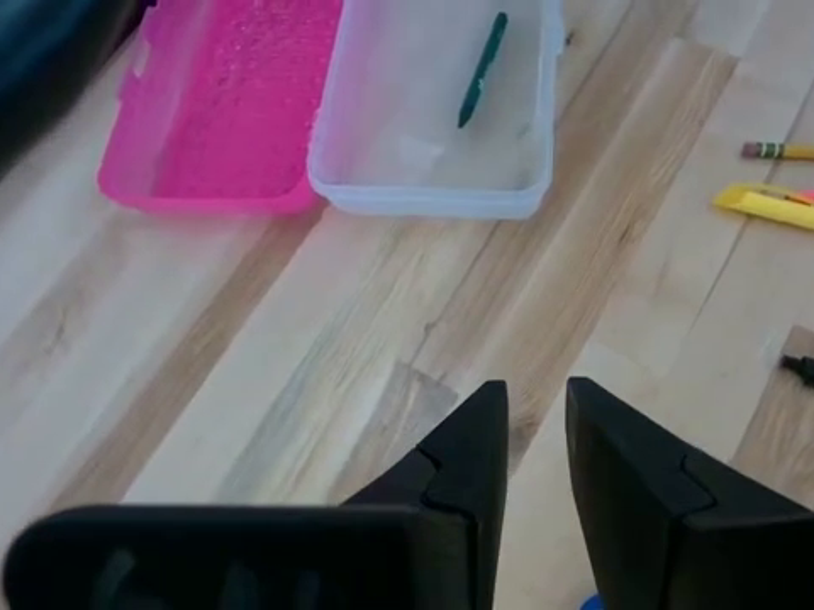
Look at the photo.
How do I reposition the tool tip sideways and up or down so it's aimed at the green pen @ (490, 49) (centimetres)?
Left 1.0 centimeters, then up 9.3 centimeters.

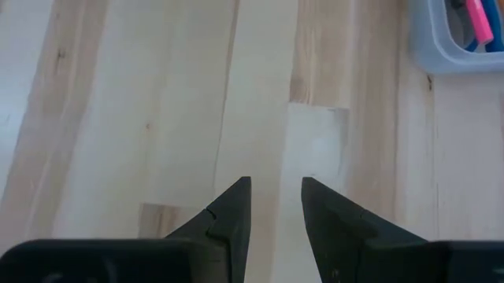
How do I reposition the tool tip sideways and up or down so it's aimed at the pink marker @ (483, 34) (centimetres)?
Right 13.6 centimeters, then up 6.4 centimeters.

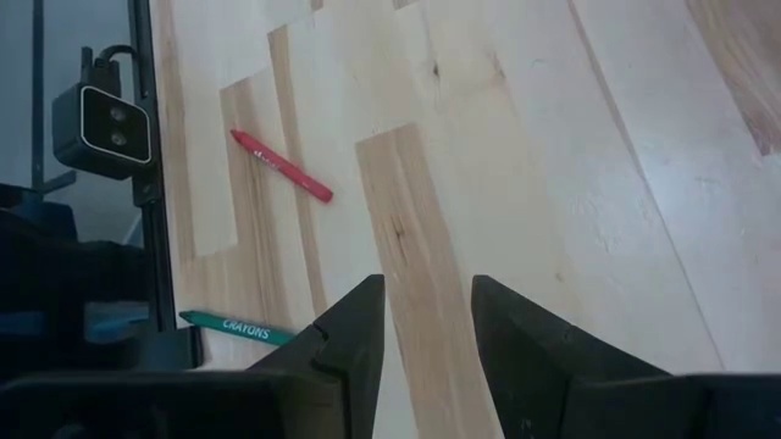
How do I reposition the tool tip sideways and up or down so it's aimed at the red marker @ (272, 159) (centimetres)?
Left 8.3 centimeters, then up 0.7 centimeters.

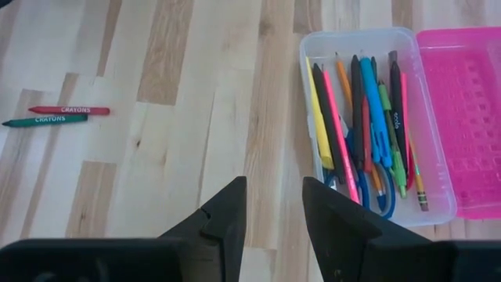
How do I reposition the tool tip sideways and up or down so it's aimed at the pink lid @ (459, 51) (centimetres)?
Right 25.9 centimeters, then up 5.3 centimeters.

